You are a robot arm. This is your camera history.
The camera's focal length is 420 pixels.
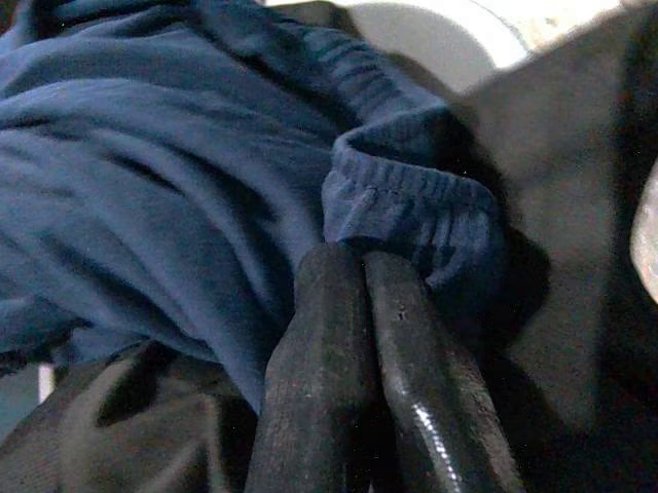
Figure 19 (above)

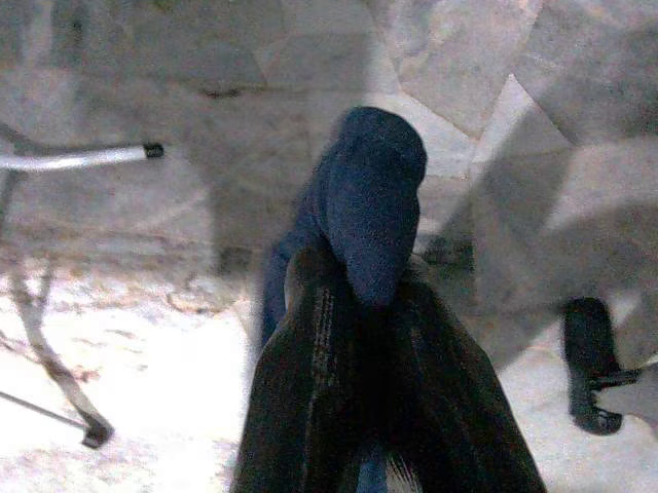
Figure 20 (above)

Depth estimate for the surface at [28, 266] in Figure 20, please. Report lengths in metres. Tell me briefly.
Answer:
It's roughly 0.721 meters from the lens.
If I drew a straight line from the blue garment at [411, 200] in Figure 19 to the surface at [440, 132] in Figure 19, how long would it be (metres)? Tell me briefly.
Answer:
0.030 meters or so.
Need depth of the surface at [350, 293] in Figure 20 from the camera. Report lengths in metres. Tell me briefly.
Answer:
0.070 meters, roughly.
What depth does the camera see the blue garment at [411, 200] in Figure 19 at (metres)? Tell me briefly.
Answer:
About 0.094 meters.
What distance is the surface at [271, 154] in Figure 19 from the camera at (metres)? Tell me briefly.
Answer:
It's roughly 0.106 meters from the lens.
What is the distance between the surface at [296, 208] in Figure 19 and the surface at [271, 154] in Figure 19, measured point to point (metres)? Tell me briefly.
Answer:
Close to 0.017 meters.
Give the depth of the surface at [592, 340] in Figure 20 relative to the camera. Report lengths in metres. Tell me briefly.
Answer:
It's about 0.594 meters away.
